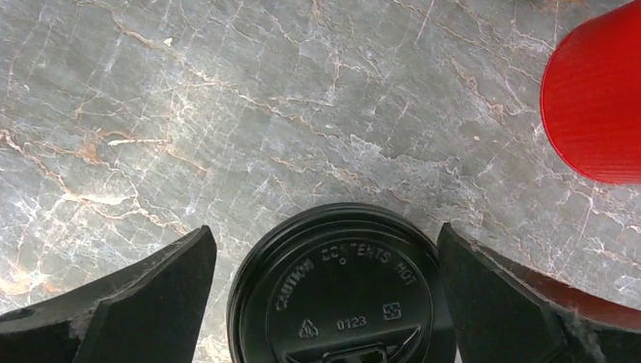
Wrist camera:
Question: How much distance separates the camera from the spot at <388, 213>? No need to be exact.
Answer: Depth: 0.16 m.

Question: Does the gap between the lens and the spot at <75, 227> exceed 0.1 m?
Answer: yes

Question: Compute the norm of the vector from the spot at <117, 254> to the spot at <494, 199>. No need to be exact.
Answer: roughly 0.23 m

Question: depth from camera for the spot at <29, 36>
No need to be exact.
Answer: 0.24 m or so.

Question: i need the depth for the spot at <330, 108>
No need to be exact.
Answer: 0.25 m or so.

